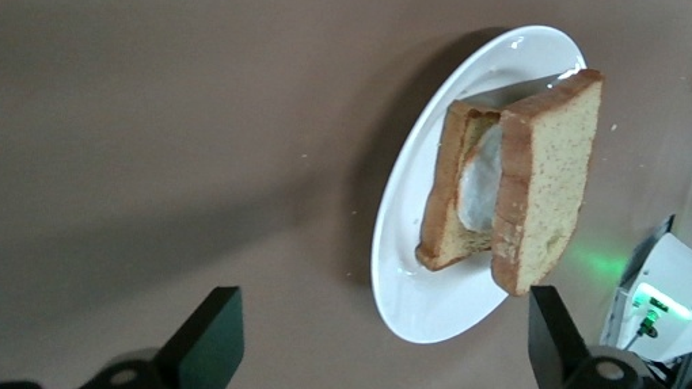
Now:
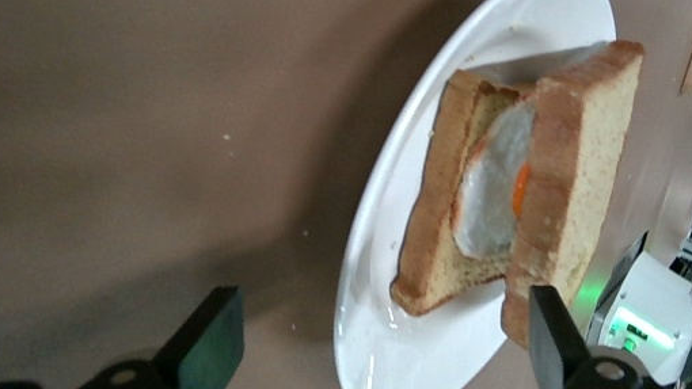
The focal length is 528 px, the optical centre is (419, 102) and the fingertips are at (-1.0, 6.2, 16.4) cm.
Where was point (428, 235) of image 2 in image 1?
[438, 214]
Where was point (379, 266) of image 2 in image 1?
[406, 235]
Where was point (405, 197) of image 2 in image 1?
[421, 189]
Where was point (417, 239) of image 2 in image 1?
[431, 217]
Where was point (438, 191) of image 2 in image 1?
[444, 185]
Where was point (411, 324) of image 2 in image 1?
[431, 276]
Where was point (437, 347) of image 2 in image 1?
[452, 294]
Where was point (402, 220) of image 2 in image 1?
[421, 204]
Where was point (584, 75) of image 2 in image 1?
[534, 106]
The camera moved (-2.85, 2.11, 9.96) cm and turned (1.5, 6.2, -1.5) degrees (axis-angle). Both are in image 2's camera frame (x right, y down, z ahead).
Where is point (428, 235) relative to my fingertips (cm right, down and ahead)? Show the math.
In image 1: (438, 214)
Lens distortion: small
Without the rotation = (438, 214) rotated by (-1.5, -6.2, 1.5) degrees = (378, 229)
Shift in x = 378 − 428 = -50 px
Pixels from centre = 378 − 419 = -41 px
Depth = (focal length × move right − pixels from centre × move ahead) / shift = (528 × (-2.85) − (-41) × 9.96) / (-50) = (-1504.8 − (-408.36)) / (-50) = -1096.44 / (-50) = 21.9 cm
Right of the camera = (x − centre x) × depth / focal length = (428 − 419) × 21.9 / 528 = 0.4 cm
Down from the camera = (y − centre y) × depth / focal length = (235 − 102) × 21.9 / 528 = 5.5 cm
Offset = (right, down, depth) − fingertips = (0.4, 5.5, 21.9) − (-1.0, 6.2, 16.4) = (1.4, -0.7, 5.5) cm
If I closed now, would that point be between the fingertips? no
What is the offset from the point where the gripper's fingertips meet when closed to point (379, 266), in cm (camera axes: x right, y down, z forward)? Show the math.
In image 1: (406, 235)
Lens distortion: small
Without the rotation = (406, 235) rotated by (-1.5, -6.2, 1.5) degrees = (344, 250)
Shift in x = 344 − 379 = -35 px
Pixels from centre = 344 − 419 = -75 px
Depth = (focal length × move right − pixels from centre × move ahead) / shift = (528 × (-2.85) − (-75) × 9.96) / (-35) = (-1504.8 − (-747)) / (-35) = -757.8 / (-35) = 21.7 cm
Right of the camera = (x − centre x) × depth / focal length = (379 − 419) × 21.7 / 528 = -1.6 cm
Down from the camera = (y − centre y) × depth / focal length = (266 − 102) × 21.7 / 528 = 6.7 cm
Offset = (right, down, depth) − fingertips = (-1.6, 6.7, 21.7) − (-1.0, 6.2, 16.4) = (-0.6, 0.5, 5.3) cm
If I closed now, would that point be between the fingertips? no
